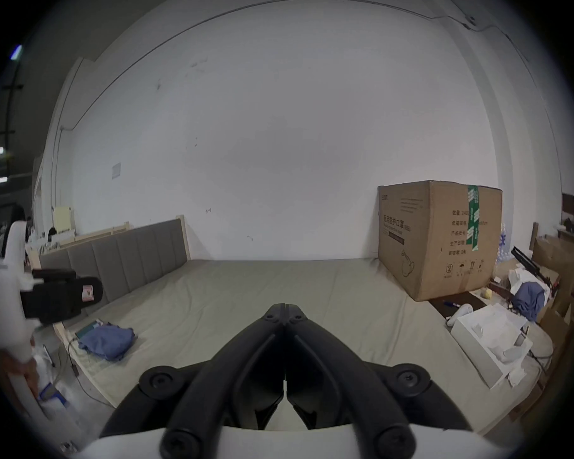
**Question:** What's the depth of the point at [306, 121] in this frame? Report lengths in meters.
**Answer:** approximately 1.105 m

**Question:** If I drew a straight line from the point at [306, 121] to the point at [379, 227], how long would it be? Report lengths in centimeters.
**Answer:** approximately 89.7 cm

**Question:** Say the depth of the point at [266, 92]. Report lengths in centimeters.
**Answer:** approximately 109.6 cm

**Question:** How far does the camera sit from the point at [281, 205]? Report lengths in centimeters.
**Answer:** approximately 123.7 cm

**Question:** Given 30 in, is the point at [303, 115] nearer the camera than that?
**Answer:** no

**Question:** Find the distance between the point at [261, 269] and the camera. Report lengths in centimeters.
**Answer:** approximately 111.3 cm

